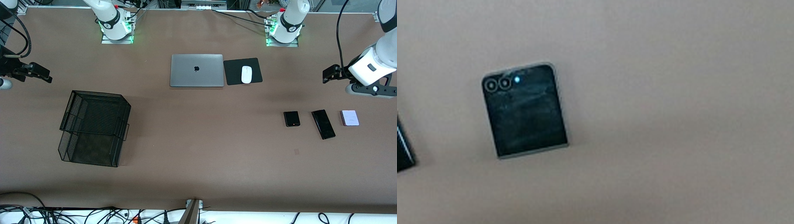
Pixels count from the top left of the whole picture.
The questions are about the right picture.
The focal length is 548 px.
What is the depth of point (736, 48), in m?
0.514
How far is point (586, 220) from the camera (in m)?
0.563
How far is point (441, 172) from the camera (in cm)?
55.4
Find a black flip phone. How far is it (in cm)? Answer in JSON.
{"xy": [527, 112], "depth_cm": 53.4}
